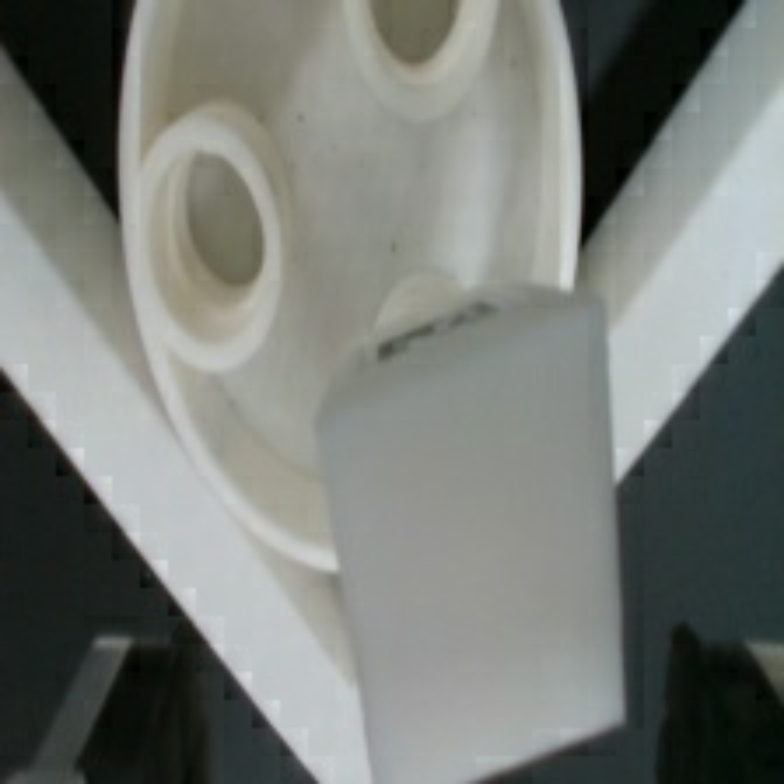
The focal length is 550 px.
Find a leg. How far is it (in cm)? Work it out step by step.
Location: (474, 526)
Edge pixels: (336, 544), (612, 528)
Apparent size = sqrt((612 - 336)**2 + (544 - 528)**2) = 276 px
Real size ~ 3.6 cm
Distance = focal length * real size / apparent size = 550 * 3.6 / 276 = 7.2 cm
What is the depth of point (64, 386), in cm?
13.1
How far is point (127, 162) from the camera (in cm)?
12.0
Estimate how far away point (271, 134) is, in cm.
13.8
